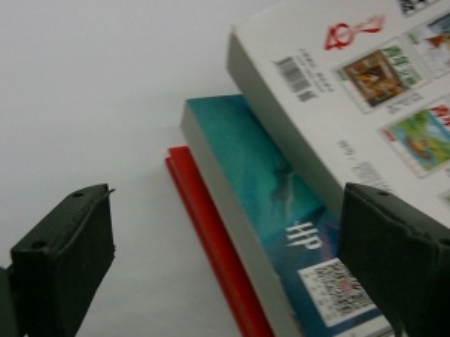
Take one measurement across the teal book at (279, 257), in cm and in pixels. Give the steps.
True span ≈ 4.2 cm
Endpoints: (251, 280), (332, 217)
Span in pixels = √((332 - 251)² + (280 - 217)²) = 103 px
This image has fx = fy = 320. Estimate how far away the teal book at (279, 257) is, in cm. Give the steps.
Depth = focal length · true span / span in pixels = 320 · 4.2 / 103 = 13.0 cm
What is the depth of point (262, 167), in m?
0.143
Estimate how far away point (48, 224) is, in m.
0.073
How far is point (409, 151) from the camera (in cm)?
14.2
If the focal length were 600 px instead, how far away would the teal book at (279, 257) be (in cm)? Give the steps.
Depth = focal length · true span / span in pixels = 600 · 4.2 / 103 = 24.5 cm
